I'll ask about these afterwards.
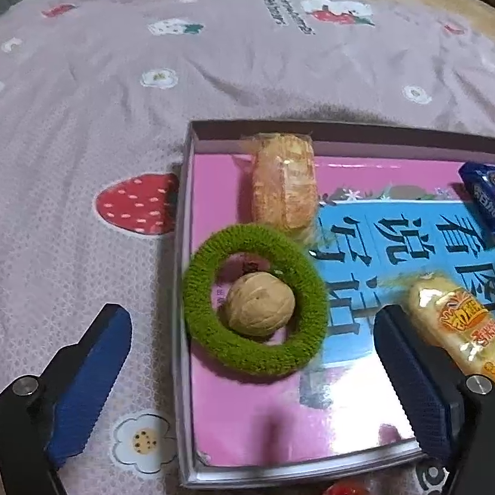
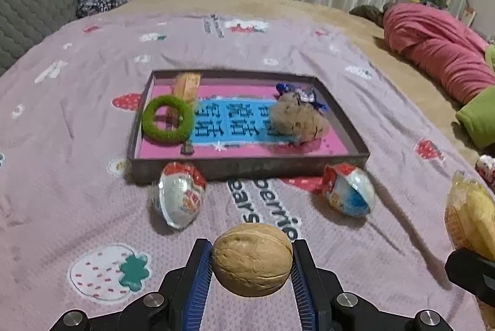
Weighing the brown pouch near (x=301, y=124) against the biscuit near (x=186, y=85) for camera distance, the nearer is the brown pouch.
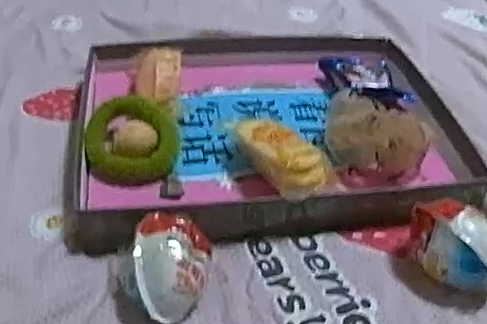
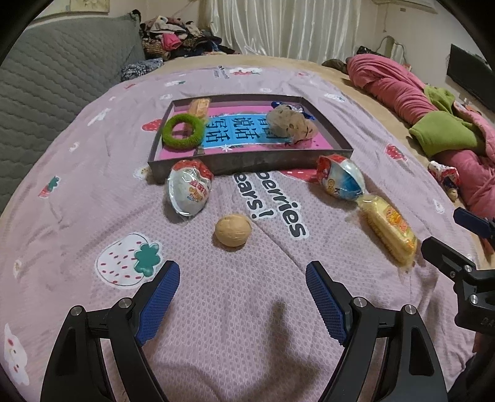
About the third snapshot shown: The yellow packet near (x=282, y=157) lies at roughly 37 centimeters from the camera.
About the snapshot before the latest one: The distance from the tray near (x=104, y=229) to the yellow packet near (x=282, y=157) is 13 centimeters.
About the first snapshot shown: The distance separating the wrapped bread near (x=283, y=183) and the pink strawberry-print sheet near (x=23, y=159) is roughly 21 centimeters.
